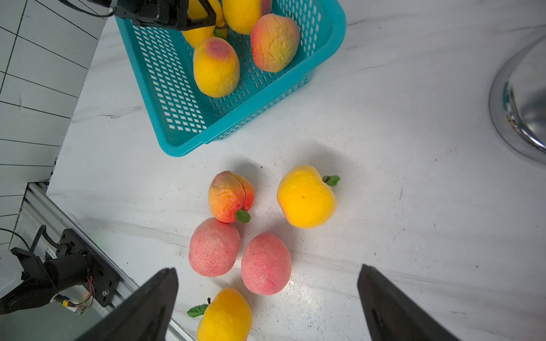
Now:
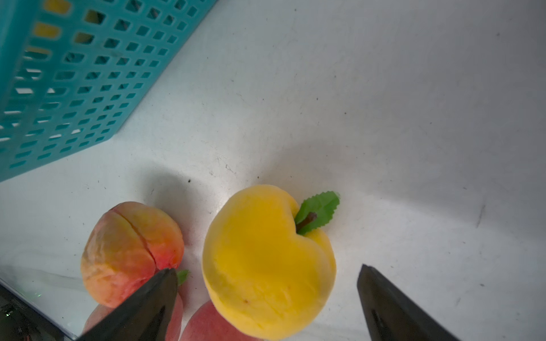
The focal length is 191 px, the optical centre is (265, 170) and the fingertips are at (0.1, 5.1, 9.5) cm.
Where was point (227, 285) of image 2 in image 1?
[296, 191]
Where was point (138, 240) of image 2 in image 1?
[241, 185]
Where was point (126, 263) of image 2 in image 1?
[237, 192]
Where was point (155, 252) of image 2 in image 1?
[247, 193]
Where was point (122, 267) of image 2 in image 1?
[235, 193]
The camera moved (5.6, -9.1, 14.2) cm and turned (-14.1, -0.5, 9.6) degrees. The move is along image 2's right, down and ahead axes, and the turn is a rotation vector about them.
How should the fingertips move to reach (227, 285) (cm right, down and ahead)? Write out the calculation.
Match in image 1: (296, 191)
Lens distortion: small
With the camera's turn undone = (296, 191) rotated by (14.1, 0.5, -9.6) degrees = (297, 138)
Disparity in y = 138 - 285 = -147 px
Pixels from centre = 138 - 170 = -32 px
Depth = (focal length · move down - pixels from centre · move ahead) / disparity = (191 · (-9.1) - (-32) · 14.2) / (-147) = (-1738.1 - (-454.4)) / (-147) = -1283.7 / (-147) = 8.7 cm
Right of the camera ≈ -1.7 cm
Down from the camera ≈ 4.9 cm
From the fingertips = (right, down, depth) - fingertips = (-1.7, 4.9, 8.7) - (0.1, 5.1, 9.5) = (-1.8, -0.2, -0.8) cm
Would the fingertips close on that exact spot? yes
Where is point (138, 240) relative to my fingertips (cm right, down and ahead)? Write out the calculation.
Match in image 1: (241, 185)
Lens distortion: small
With the camera's turn undone = (241, 185) rotated by (14.1, 0.5, -9.6) degrees = (241, 142)
Disparity in x = 241 - 138 = 103 px
Pixels from centre = 241 - 265 = -24 px
Depth = (focal length · move right - pixels from centre · move ahead) / disparity = (191 · 5.6 - (-24) · 14.2) / 103 = (1069.6 - (-340.8)) / 103 = 1410.4 / 103 = 13.7 cm
Right of the camera ≈ -9.1 cm
Down from the camera ≈ 4.7 cm
From the fingertips = (right, down, depth) - fingertips = (-9.1, 4.7, 13.7) - (0.1, 5.1, 9.5) = (-9.2, -0.4, 4.2) cm
Would the fingertips close on that exact spot? no
